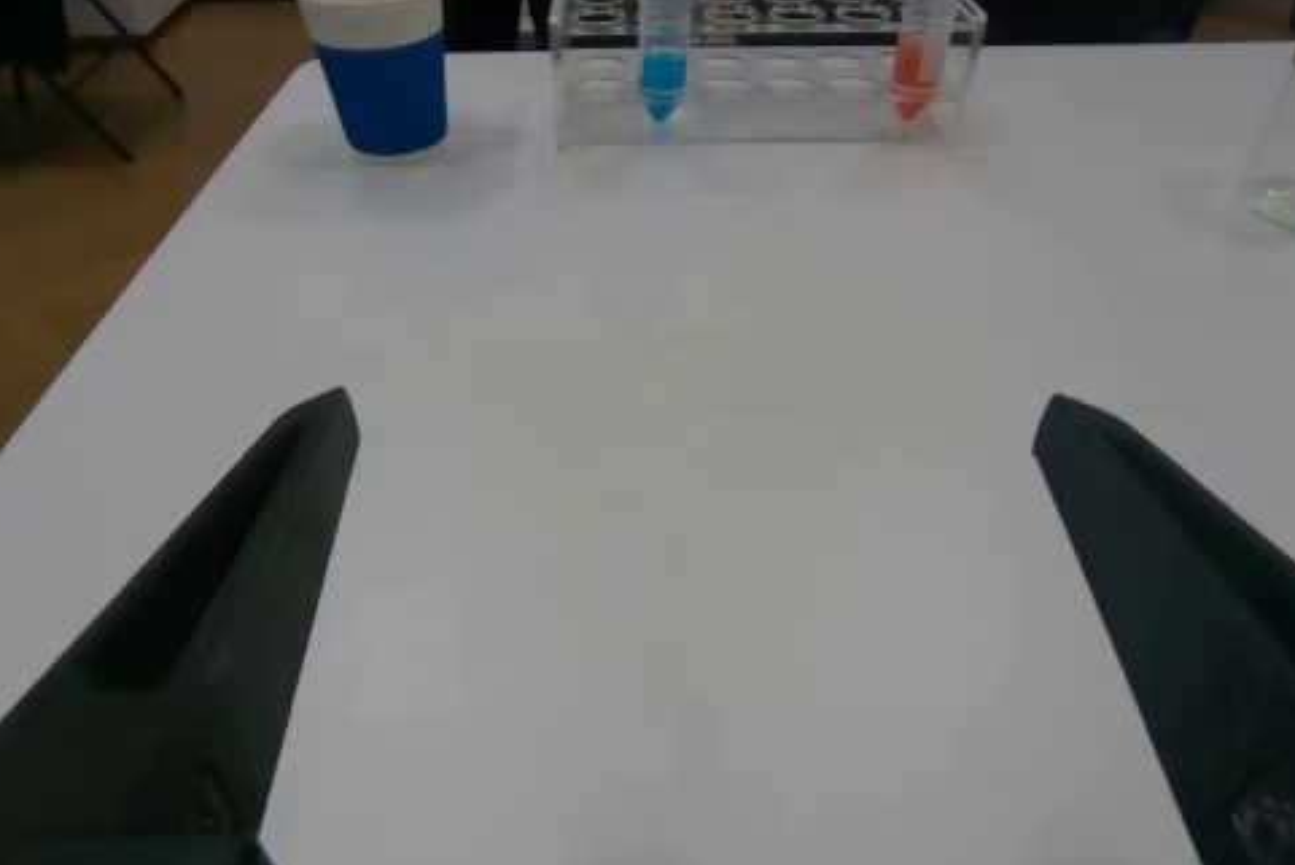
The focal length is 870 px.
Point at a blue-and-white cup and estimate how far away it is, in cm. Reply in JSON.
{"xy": [370, 12], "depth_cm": 43.3}
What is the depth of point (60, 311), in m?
1.667
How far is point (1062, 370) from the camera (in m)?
0.360
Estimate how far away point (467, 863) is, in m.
0.222
